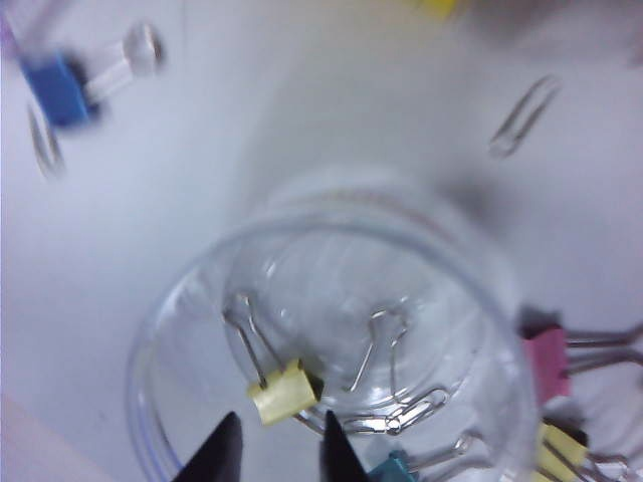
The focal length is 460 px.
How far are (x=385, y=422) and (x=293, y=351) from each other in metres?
0.045

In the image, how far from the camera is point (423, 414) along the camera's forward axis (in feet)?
0.576

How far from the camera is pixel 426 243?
164 mm

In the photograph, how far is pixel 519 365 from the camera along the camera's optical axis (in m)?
0.167

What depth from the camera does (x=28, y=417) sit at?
0.658 ft

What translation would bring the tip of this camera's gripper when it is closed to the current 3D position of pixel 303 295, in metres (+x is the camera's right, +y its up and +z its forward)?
(0.000, 0.016, 0.078)

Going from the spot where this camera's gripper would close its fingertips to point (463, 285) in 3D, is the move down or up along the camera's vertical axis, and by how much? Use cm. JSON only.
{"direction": "up", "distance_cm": 2.1}

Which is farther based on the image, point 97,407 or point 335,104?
point 97,407

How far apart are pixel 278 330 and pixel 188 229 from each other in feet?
0.172

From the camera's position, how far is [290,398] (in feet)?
0.548

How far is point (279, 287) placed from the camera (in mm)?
174

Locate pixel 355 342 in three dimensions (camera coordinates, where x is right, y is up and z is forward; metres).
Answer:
(0.011, -0.039, 0.174)

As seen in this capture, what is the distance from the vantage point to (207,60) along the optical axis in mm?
163

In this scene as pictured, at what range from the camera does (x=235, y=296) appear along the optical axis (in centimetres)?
17.8

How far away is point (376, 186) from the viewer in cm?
16.3

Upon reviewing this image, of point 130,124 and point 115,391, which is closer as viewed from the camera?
point 130,124

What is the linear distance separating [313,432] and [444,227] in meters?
0.097

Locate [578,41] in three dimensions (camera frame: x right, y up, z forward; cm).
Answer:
(8.0, 6.3, 14.7)

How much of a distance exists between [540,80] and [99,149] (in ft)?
0.521

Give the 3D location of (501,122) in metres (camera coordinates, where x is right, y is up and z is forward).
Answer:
(0.059, 0.039, 0.154)

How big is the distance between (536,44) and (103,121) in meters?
0.154

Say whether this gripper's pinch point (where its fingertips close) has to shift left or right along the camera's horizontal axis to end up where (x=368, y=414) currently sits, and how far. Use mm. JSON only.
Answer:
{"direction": "right", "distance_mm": 25}

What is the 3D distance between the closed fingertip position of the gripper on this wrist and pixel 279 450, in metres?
0.104

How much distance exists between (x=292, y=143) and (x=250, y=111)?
0.019 metres
